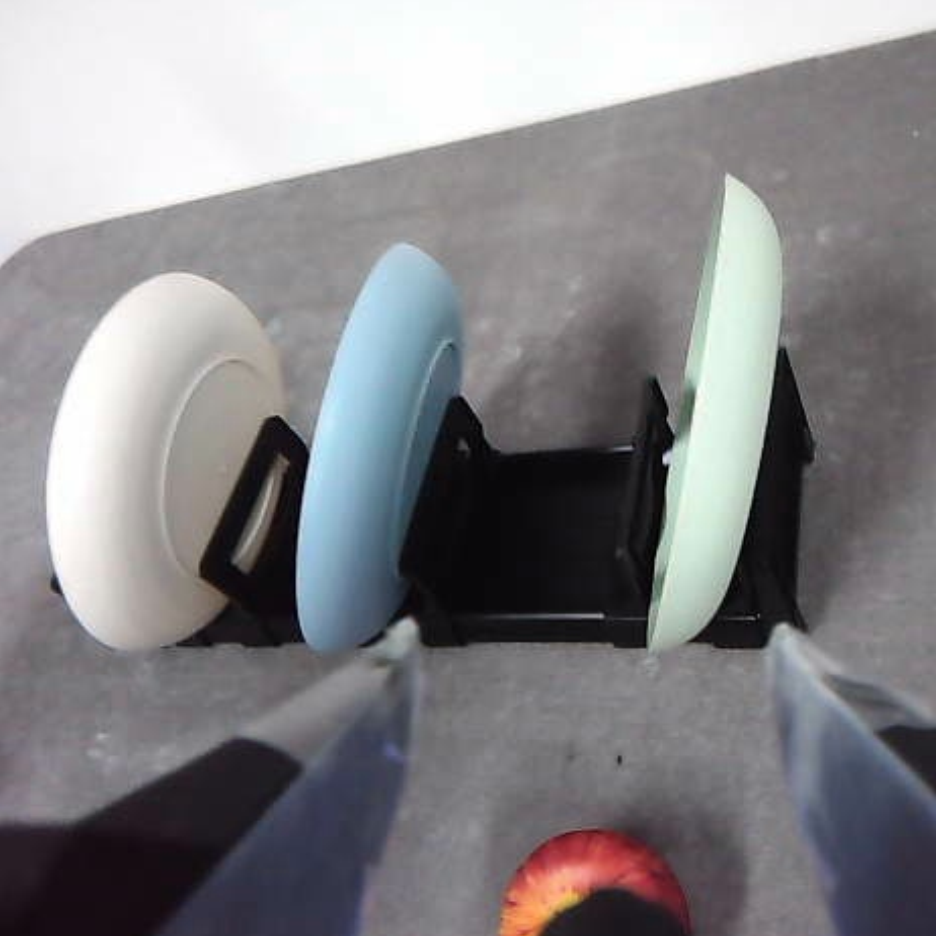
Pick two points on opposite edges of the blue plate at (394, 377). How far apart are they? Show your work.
Actual size ≈ 17.9 cm
Edges: (323, 649), (428, 255)
Apparent size = √((428 − 323)² + (649 − 255)²) = 408 px
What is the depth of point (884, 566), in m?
0.425
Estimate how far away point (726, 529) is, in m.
0.304
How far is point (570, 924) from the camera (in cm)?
24.9
